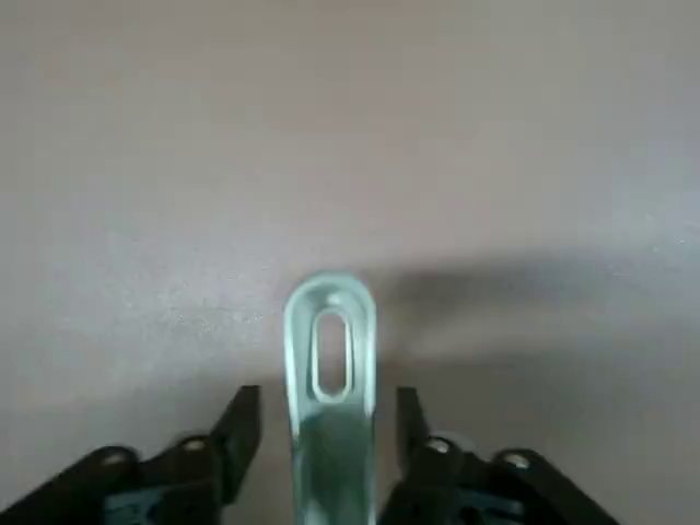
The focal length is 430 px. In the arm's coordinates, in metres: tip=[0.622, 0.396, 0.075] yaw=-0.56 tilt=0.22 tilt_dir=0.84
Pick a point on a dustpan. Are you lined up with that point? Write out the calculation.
Dustpan: at (334, 420)
Where the gripper would land: (329, 406)
Error right in the image ≈ 0.002 m
Error up in the image ≈ -0.005 m
Image right, in the arm's axes = (cos(yaw), sin(yaw)) = (cos(-0.56), sin(-0.56)) = (0.847, -0.531)
Image up, in the arm's axes = (-sin(yaw), cos(yaw)) = (0.531, 0.847)
Move = error right × image right + error up × image up = 0.002 × (0.847, -0.531) + (-0.005) × (0.531, 0.847) = (-0.001, -0.005) m
Goal = tip + move = (0.622, 0.396) + (-0.001, -0.005) = (0.621, 0.391) m
Length of the move = √((-0.001)² + (-0.005)²) = 0.005 m
Lined up (within 0.02 m)? 0.005 < 0.02, so yes
